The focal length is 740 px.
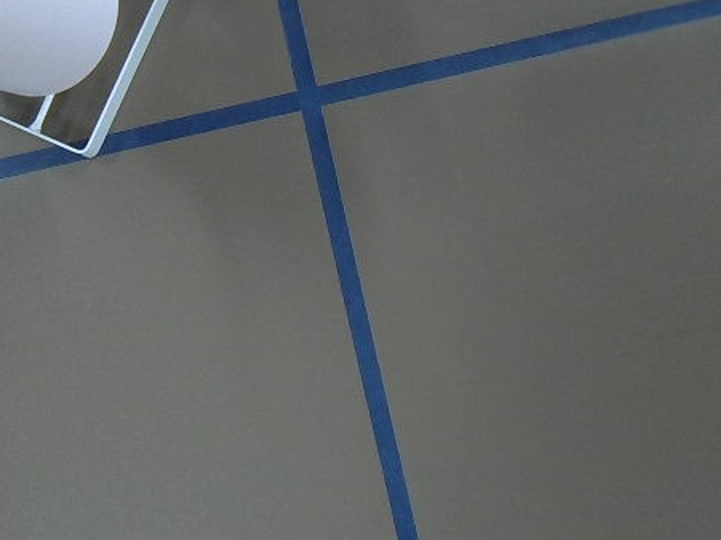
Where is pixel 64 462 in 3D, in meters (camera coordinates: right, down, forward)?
(-0.148, 0.097, 0.367)

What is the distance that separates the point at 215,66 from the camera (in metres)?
0.368

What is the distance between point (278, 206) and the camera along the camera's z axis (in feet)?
1.212

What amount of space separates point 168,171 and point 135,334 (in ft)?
0.273

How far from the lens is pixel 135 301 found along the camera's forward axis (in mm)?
368

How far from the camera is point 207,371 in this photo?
369mm

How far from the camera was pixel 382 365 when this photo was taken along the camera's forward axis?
0.371 meters

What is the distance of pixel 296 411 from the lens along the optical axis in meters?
0.370

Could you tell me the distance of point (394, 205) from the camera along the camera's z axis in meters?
0.371

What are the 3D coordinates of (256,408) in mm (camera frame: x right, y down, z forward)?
(-52, 69, 370)

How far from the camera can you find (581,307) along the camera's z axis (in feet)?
1.226

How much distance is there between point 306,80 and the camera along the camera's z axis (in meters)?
0.369

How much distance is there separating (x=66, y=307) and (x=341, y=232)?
0.468 ft

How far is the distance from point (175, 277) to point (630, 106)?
0.241 meters

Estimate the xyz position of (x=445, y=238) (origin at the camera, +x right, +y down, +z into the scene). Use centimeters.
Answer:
(4.2, -1.5, 37.1)

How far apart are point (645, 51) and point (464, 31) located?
90 mm

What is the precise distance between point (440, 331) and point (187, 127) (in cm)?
16.2
